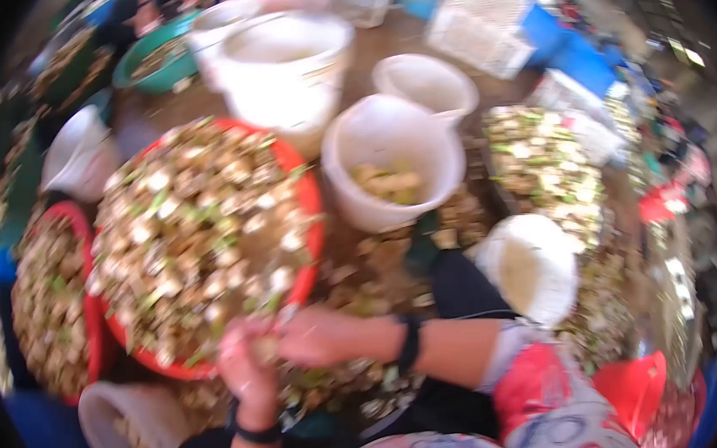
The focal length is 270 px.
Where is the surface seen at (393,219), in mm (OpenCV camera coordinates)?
(75, -10, 564)

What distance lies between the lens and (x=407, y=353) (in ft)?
0.801

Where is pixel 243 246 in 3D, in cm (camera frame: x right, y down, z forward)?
(-22.4, 4.3, 47.9)

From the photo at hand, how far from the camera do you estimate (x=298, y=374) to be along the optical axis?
1.755 ft

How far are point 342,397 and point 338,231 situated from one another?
1.390 ft

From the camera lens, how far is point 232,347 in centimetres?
22.1

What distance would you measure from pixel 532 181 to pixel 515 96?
91.0 centimetres

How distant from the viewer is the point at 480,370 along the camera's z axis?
8.87 inches

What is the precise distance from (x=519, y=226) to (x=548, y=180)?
220 millimetres

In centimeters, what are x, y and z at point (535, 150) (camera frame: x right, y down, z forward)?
(57.8, -24.6, 69.7)

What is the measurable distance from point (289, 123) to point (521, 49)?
1339 mm

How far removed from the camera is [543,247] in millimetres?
590

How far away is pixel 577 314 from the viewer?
2.248 ft

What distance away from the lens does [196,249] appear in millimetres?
425

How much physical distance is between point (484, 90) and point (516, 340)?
4.877 ft

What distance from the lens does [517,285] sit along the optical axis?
65.3 centimetres

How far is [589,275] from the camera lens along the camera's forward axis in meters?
0.755
